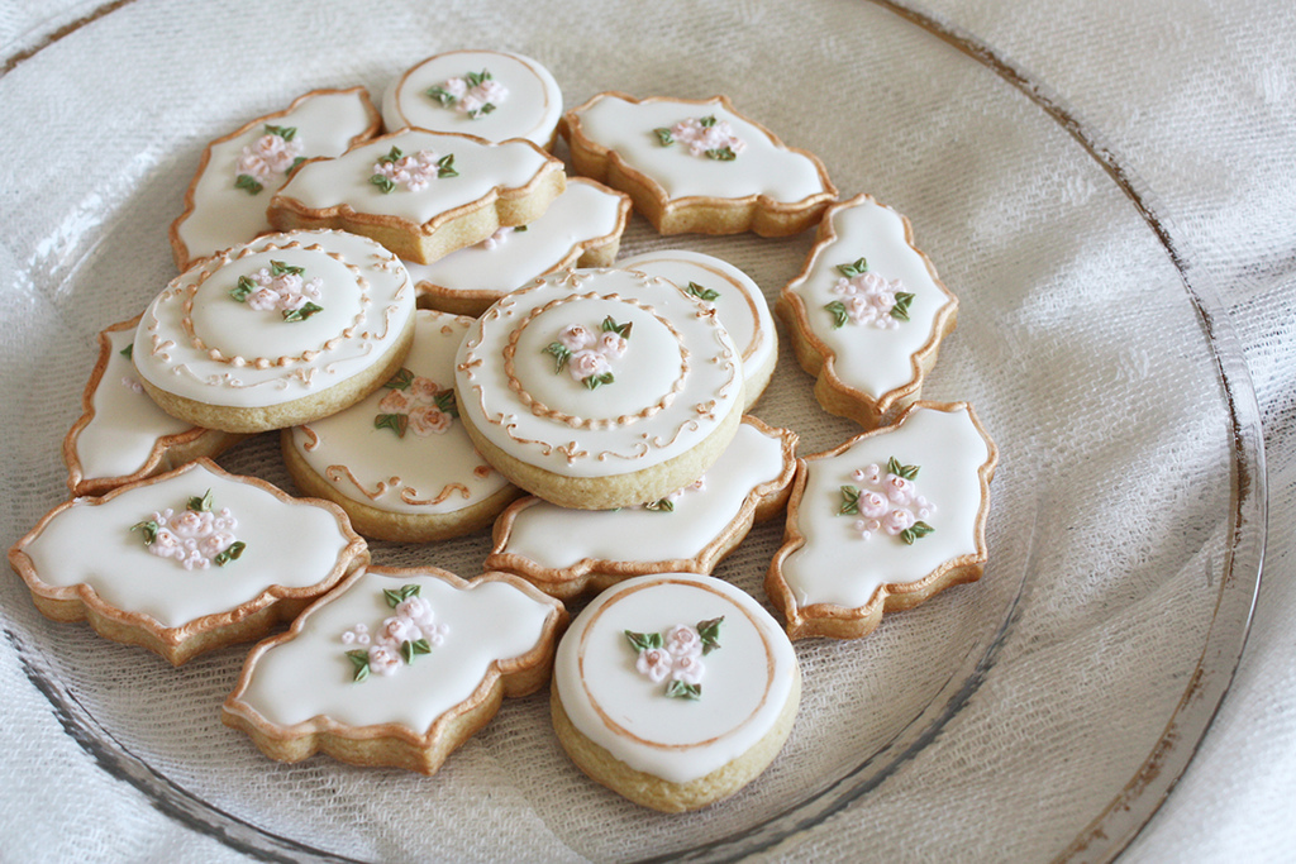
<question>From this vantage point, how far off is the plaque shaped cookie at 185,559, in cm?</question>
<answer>It's about 33.6 centimetres away.</answer>
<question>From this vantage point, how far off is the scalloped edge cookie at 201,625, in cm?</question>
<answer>It's about 32.9 centimetres away.</answer>
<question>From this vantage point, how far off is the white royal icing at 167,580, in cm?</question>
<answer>It's about 33.4 centimetres away.</answer>
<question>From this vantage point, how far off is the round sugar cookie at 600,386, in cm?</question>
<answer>It's about 34.0 centimetres away.</answer>
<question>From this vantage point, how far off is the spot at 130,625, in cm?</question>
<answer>It's about 33.1 centimetres away.</answer>
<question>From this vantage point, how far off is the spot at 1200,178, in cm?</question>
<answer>It's about 42.8 centimetres away.</answer>
